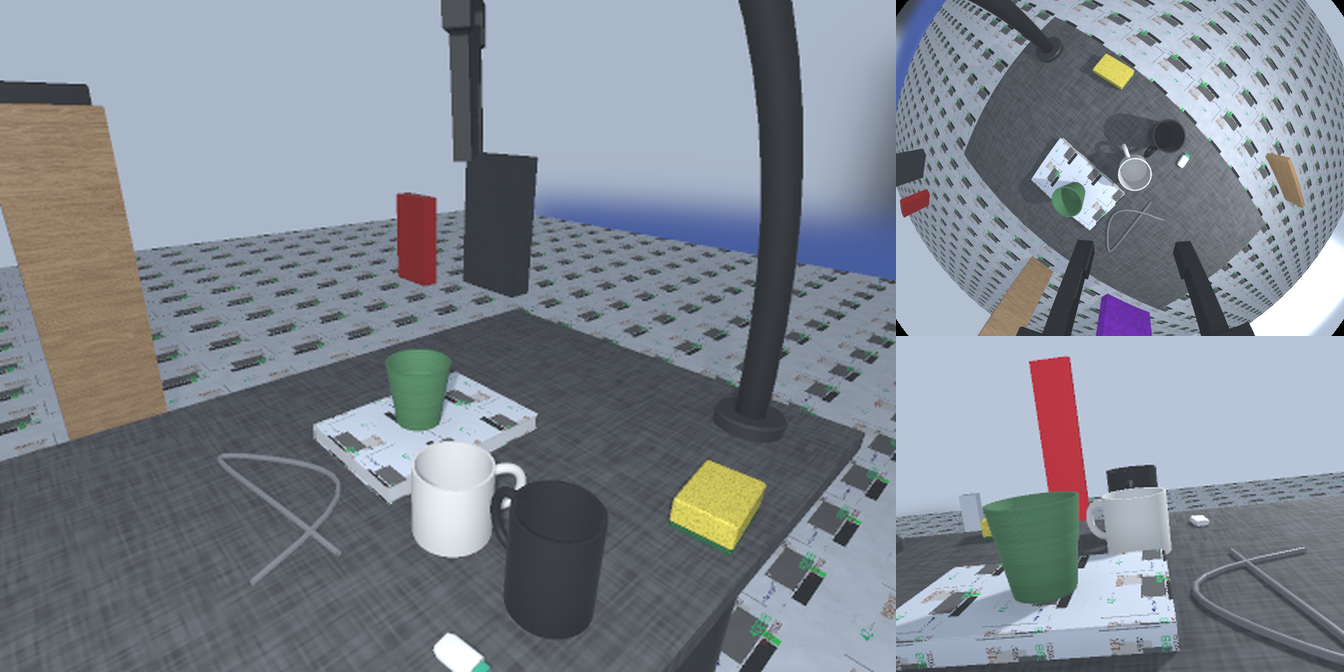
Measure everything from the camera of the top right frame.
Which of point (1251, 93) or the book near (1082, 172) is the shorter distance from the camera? Closer: the book near (1082, 172)
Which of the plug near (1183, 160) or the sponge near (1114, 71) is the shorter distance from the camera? Closer: the sponge
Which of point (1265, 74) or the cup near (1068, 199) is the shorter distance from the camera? Closer: the cup near (1068, 199)
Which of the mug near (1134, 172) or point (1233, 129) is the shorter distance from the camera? Closer: the mug near (1134, 172)
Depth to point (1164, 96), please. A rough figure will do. Estimated at 43 cm.
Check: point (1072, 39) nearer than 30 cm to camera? no
